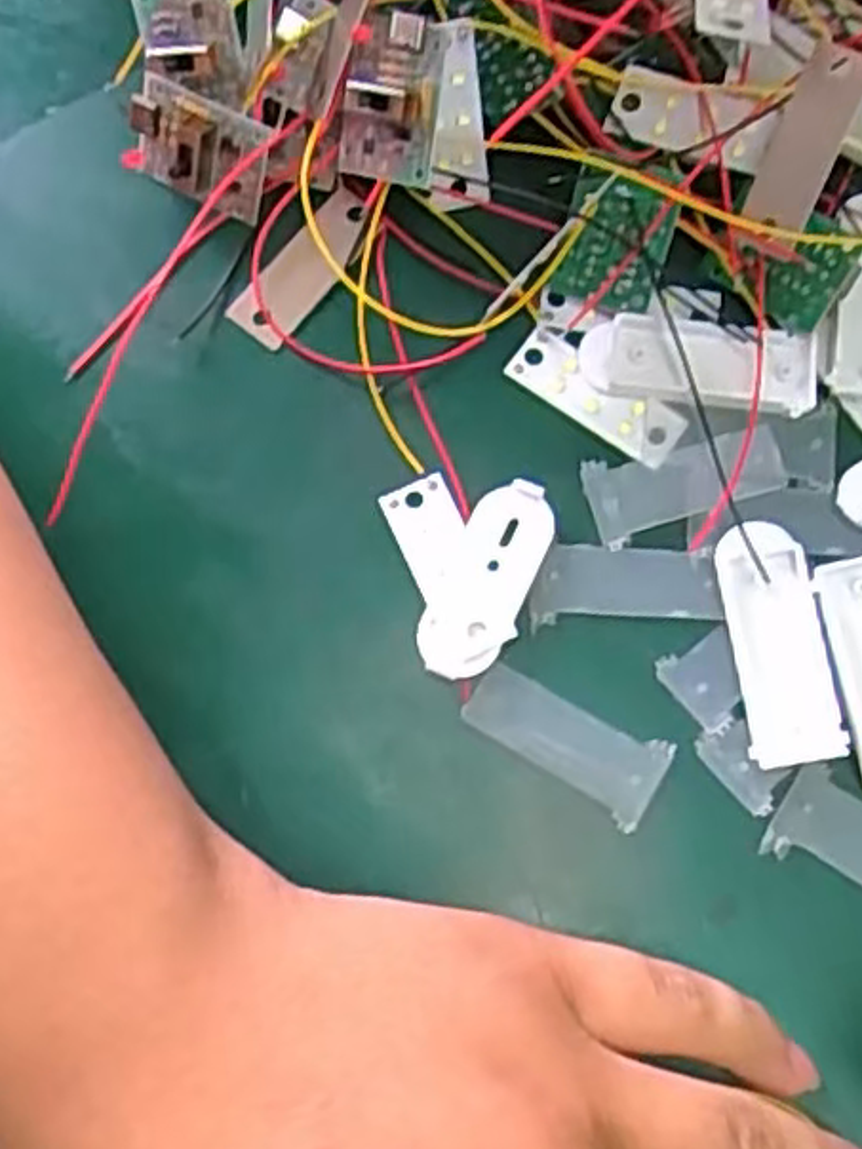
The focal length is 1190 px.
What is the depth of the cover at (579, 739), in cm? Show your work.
Edge pixels: (473, 687), (656, 793)
Actual size ~ 4.9 cm
Apparent size = sqrt((656 - 473)**2 + (793 - 687)**2) = 211 px
Depth = focal length * actual size / apparent size = 1190 * 4.9 / 211 = 27.6 cm
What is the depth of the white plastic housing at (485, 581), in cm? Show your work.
Edge pixels: (537, 485), (441, 678)
Actual size ~ 5.1 cm
Apparent size = sqrt((537 - 441)**2 + (678 - 485)**2) = 216 px
Depth = focal length * actual size / apparent size = 1190 * 5.1 / 216 = 28.1 cm
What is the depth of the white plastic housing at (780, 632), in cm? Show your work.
Edge pixels: (756, 521), (802, 765)
Actual size ~ 5.8 cm
Apparent size = sqrt((802 - 756)**2 + (765 - 521)**2) = 248 px
Depth = focal length * actual size / apparent size = 1190 * 5.8 / 248 = 27.8 cm
